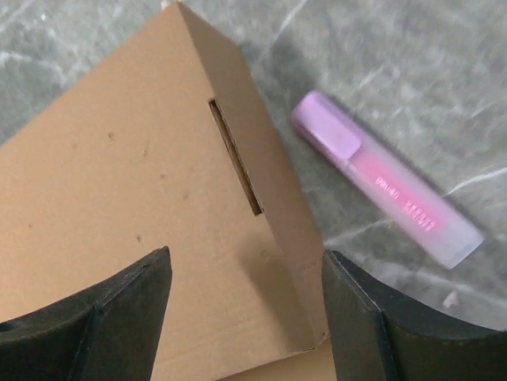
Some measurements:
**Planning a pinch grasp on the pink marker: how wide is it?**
0.9 in

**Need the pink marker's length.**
4.5 in

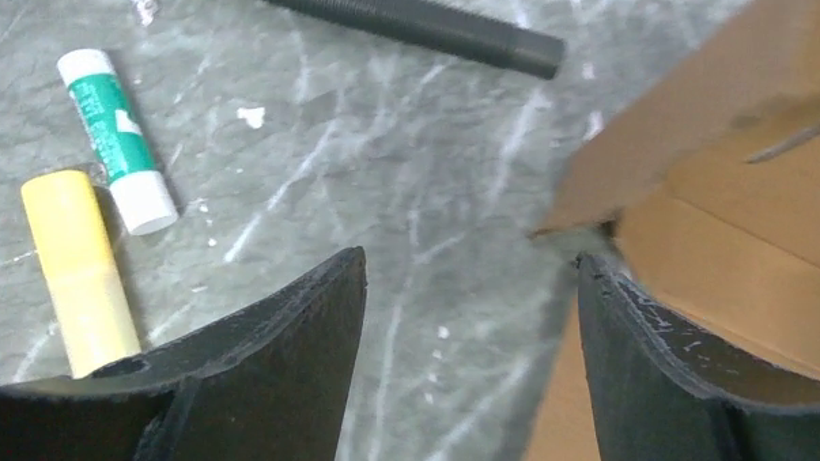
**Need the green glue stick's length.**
3.3 in

